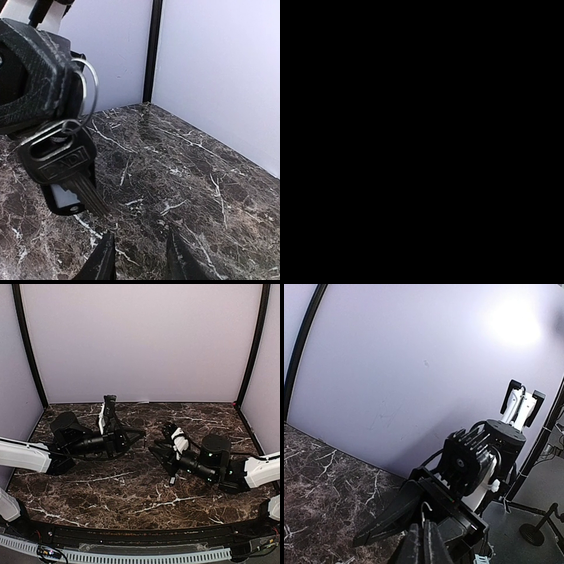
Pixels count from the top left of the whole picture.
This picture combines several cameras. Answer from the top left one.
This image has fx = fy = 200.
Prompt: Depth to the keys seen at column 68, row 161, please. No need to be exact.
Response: 6 centimetres.

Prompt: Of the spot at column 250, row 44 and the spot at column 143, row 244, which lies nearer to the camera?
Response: The spot at column 143, row 244.

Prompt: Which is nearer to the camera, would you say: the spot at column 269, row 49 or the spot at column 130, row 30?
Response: The spot at column 269, row 49.

